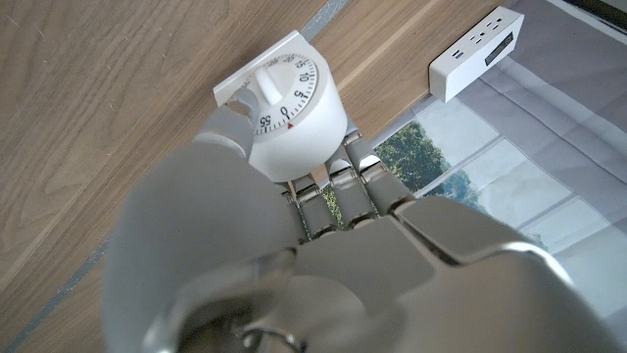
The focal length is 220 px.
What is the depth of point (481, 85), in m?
0.448
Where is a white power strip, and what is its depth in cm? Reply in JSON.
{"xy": [484, 45], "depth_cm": 36.7}
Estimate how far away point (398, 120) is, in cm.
48.6
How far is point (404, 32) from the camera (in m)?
0.337
